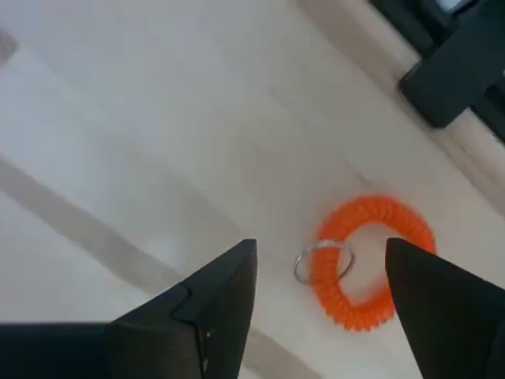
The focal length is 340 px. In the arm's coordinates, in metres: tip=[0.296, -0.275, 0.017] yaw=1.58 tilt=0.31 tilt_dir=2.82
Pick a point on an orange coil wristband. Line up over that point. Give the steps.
Orange coil wristband: pixel (372, 208)
Where the gripper would land: (312, 236)
Gap right in the image ~ 0.025 m
Gap up in the image ~ 0.011 m
Image right, in the arm's axes = (cos(yaw), sin(yaw)) = (cos(1.58), sin(1.58)) = (-0.009, 1.000)
Image up, in the arm's axes = (-sin(yaw), cos(yaw)) = (-1.000, -0.009)
Move = gap right * image right + gap up * image up = 0.025 * (-0.009, 1.000) + 0.011 * (-1.000, -0.009) = (-0.011, 0.025) m
Target = tip + move = (0.296, -0.275) + (-0.011, 0.025) = (0.285, -0.250) m
Distance to move = sqrt((-0.011)**2 + 0.025**2) = 0.027 m
Lined up to begin with (within 0.02 m)? 0.027 >= 0.02, so no
